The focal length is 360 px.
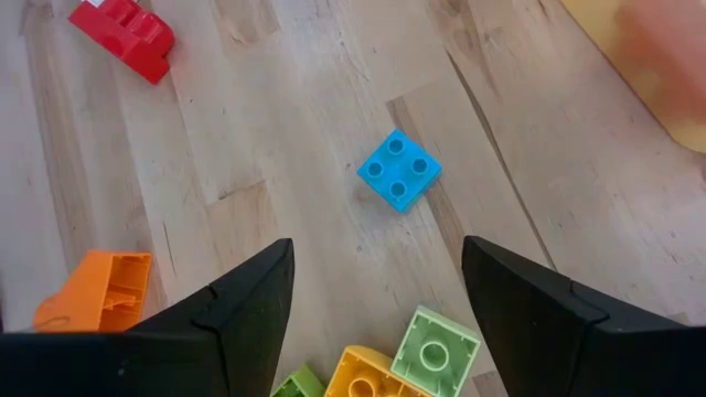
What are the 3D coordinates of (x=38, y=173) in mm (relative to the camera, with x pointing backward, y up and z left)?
(-278, 18, 245)

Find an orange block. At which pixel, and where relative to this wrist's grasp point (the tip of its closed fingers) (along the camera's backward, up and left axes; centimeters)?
[95, 292], offset (-10.0, -3.8, 16.1)

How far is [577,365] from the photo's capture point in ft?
0.198

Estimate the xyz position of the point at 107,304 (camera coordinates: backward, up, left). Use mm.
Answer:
(-210, -64, 144)

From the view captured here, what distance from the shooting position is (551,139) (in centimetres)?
18.8

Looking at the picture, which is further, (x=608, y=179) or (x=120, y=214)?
(x=120, y=214)

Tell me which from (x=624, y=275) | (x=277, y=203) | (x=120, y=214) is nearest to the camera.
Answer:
(x=624, y=275)

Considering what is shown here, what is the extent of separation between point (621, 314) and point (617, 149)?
15.3 centimetres

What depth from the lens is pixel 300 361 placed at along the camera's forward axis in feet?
0.672

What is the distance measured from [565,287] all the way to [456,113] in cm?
14.6

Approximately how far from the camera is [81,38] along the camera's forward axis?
28.7 cm

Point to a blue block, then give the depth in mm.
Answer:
(398, 169), 184 mm

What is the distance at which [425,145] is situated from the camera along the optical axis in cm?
20.4

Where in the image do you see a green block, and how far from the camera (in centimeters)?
[435, 352], 16.9 centimeters

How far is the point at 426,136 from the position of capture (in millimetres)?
205

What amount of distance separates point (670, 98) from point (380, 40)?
15.4cm

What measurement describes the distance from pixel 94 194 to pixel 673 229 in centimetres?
35.3

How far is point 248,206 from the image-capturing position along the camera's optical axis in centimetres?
22.7

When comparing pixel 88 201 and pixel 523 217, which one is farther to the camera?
pixel 88 201

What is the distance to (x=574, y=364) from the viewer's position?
2.41 inches
